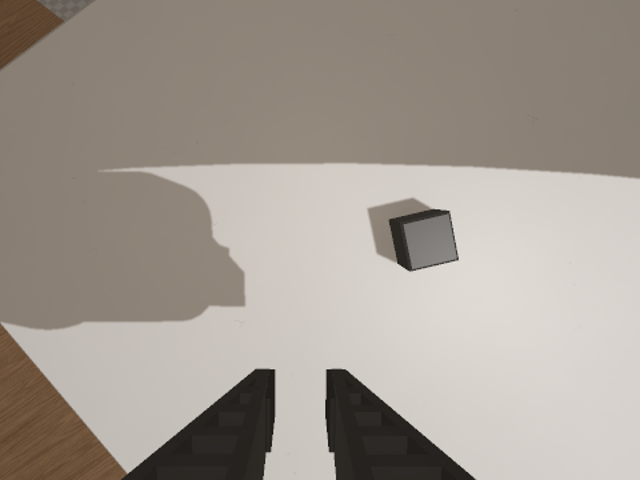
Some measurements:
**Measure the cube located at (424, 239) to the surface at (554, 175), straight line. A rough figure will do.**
0.07 meters.

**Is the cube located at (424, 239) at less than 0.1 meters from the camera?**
No.

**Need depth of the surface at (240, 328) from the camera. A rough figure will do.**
0.18 meters.

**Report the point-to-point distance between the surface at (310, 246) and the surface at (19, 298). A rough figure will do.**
0.13 meters.

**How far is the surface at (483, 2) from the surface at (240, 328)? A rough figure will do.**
0.18 meters.

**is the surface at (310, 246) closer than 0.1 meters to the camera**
No.

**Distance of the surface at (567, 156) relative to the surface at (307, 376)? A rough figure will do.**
0.15 meters.

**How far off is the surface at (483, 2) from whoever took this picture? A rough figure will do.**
0.17 meters.

